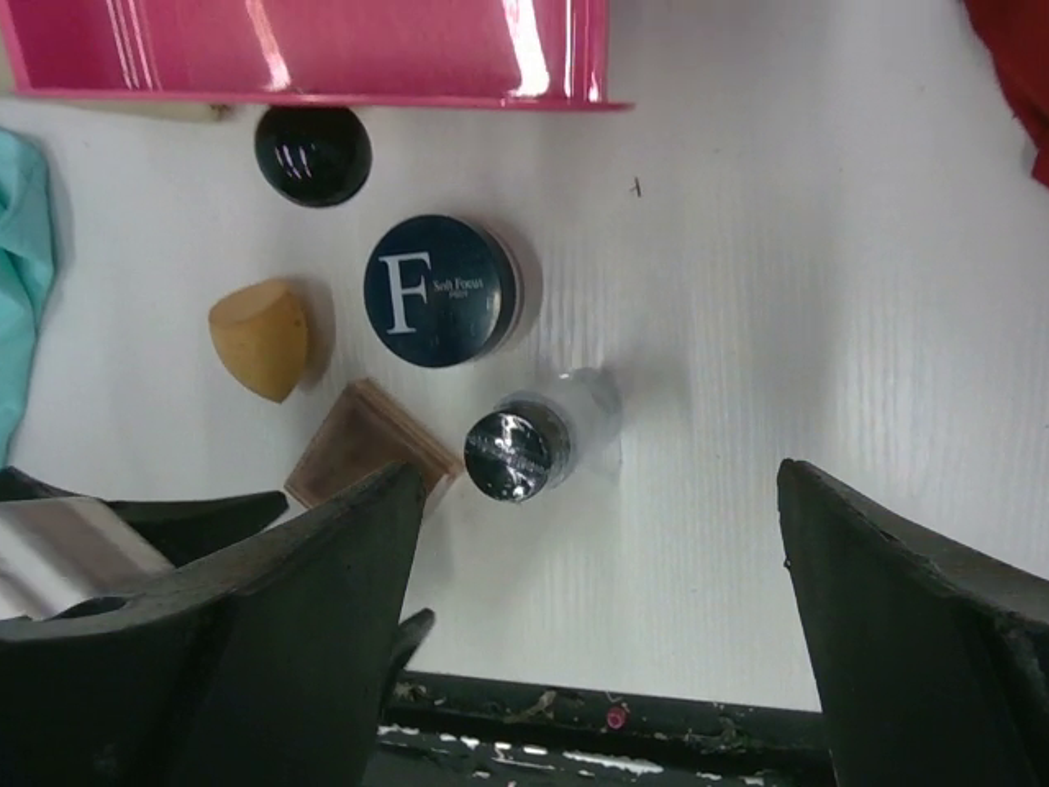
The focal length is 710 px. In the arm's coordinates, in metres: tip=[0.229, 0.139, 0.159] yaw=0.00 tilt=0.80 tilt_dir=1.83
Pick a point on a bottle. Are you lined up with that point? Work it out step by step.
Bottle: pixel (549, 425)
Spot straight below the gripper: (690, 392)
Offset right in the picture ≈ -0.034 m
Offset up in the picture ≈ -0.002 m
Picture right, in the arm's axes = (cos(yaw), sin(yaw)) = (cos(0.00), sin(0.00)) = (1.000, 0.000)
Picture up, in the arm's axes = (-sin(yaw), cos(yaw)) = (0.000, 1.000)
Move = offset right × picture right + offset up × picture up = -0.034 × (1.000, 0.000) + (-0.002) × (0.000, 1.000) = (-0.034, -0.002) m
Target = tip + move = (0.229, 0.139) + (-0.034, -0.002) = (0.195, 0.137) m
Distance to move = √((-0.034)² + (-0.002)²) = 0.034 m
Lined up (within 0.02 m)? 0.034 ≥ 0.02, so no
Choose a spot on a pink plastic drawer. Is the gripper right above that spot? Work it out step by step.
Pink plastic drawer: pixel (433, 53)
Spot straight below the gripper: (690, 392)
Offset right in the picture ≈ -0.056 m
Offset up in the picture ≈ 0.103 m
Picture right, in the arm's axes = (cos(yaw), sin(yaw)) = (cos(0.00), sin(0.00)) = (1.000, 0.000)
Picture up, in the arm's axes = (-sin(yaw), cos(yaw)) = (0.000, 1.000)
Move = offset right × picture right + offset up × picture up = -0.056 × (1.000, 0.000) + 0.103 × (0.000, 1.000) = (-0.056, 0.103) m
Target = tip + move = (0.229, 0.139) + (-0.056, 0.103) = (0.173, 0.242) m
Distance to move = √((-0.056)² + 0.103²) = 0.117 m
Lined up (within 0.02 m)? 0.117 ≥ 0.02, so no
